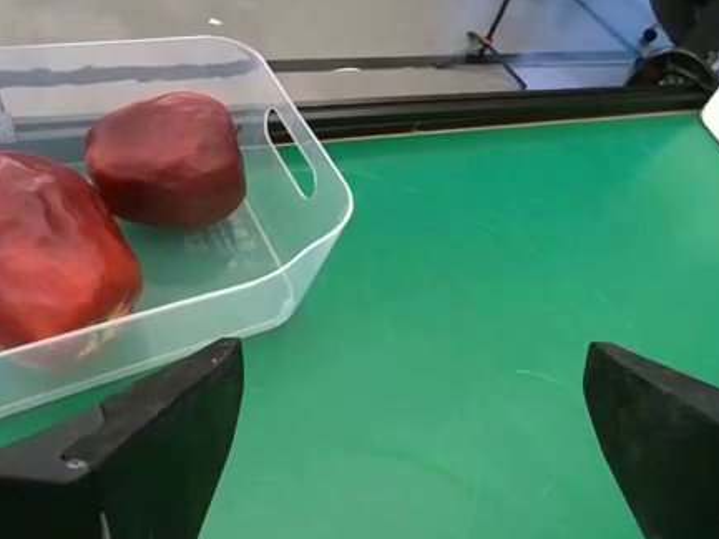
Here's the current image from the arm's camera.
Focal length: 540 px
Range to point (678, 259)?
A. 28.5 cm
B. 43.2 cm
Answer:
B.
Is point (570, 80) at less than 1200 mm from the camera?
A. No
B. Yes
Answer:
A.
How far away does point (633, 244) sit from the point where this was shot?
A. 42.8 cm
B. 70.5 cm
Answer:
A.
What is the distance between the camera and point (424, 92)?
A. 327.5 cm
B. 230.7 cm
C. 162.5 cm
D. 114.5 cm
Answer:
B.
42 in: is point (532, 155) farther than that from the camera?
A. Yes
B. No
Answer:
B.
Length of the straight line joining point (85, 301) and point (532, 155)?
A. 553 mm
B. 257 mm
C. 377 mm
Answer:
C.
